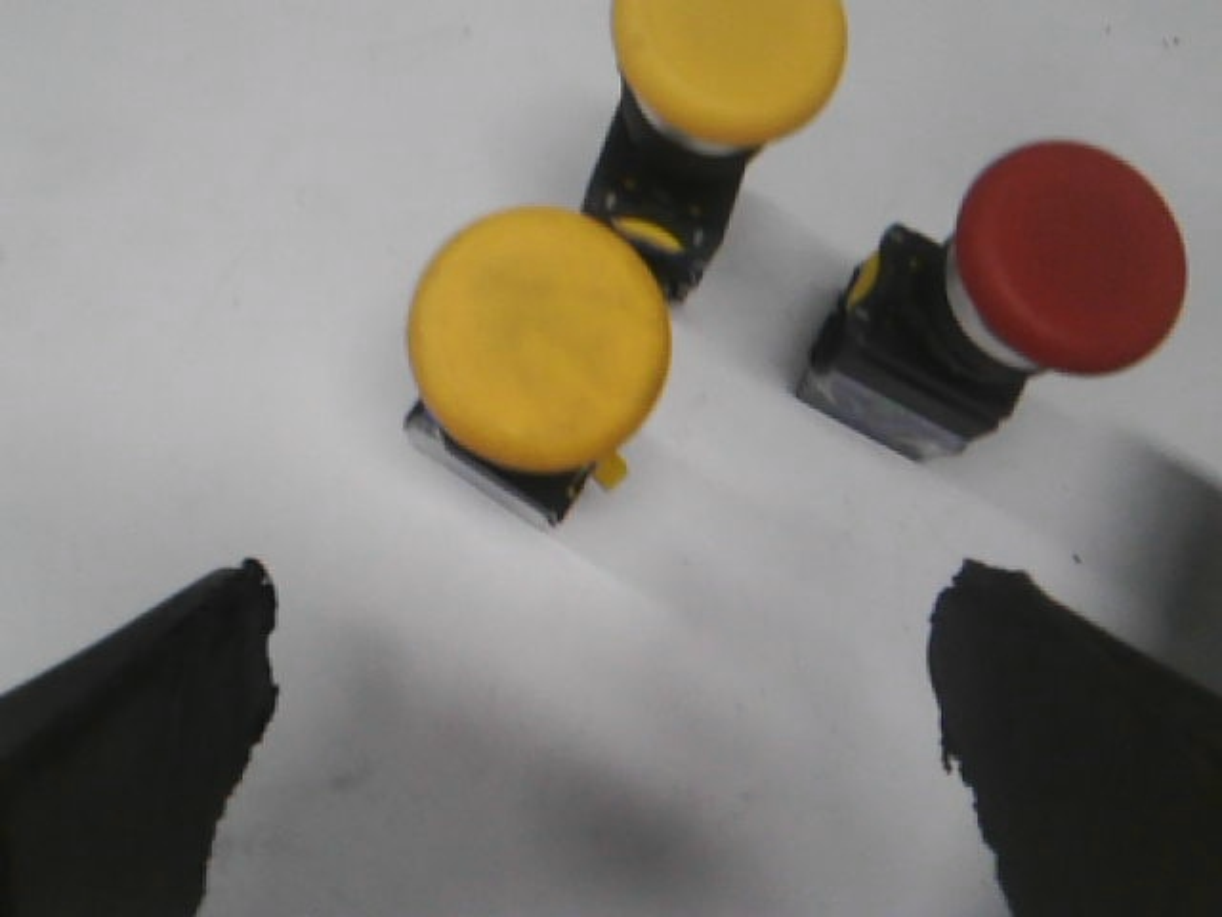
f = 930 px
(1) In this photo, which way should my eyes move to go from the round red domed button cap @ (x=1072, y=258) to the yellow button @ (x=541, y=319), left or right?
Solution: Left
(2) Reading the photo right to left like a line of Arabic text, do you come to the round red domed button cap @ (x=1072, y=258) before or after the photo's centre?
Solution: Before
